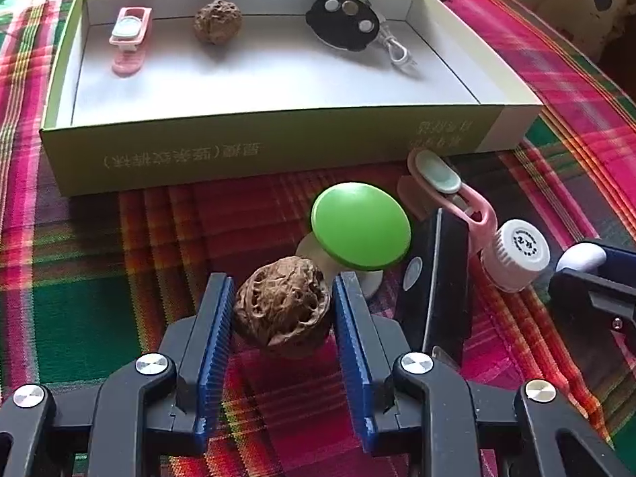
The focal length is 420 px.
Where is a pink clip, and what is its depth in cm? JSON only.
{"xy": [443, 187], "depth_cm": 15.7}
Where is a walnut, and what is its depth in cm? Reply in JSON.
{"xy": [282, 311], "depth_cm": 10.5}
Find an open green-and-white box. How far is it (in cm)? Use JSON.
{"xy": [282, 140], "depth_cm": 15.9}
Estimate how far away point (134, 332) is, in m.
0.12
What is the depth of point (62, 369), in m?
0.11
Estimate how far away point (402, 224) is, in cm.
13.2
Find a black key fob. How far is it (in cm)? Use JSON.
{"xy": [343, 22], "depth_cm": 25.0}
